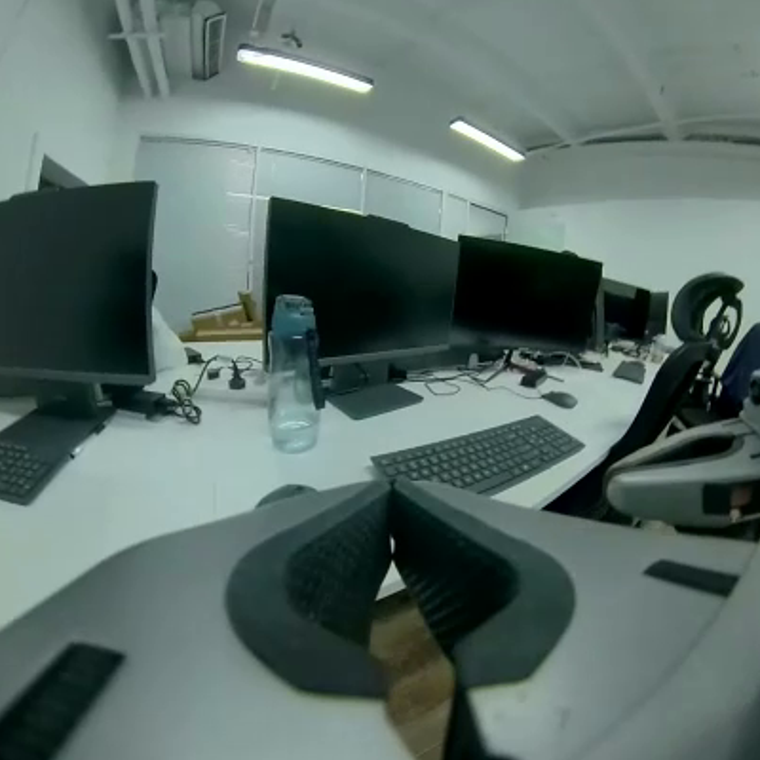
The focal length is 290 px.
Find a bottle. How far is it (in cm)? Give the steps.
Location: (295, 392)
Edges: (268, 373), (318, 373)
Apparent size = 318 - 268 = 50 px
Real size ~ 8.0 cm
Depth = focal length * real size / apparent size = 290 * 8.0 / 50 = 46.4 cm
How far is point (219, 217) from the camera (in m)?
2.366
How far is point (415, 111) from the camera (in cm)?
299.2
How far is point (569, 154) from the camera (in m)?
3.327
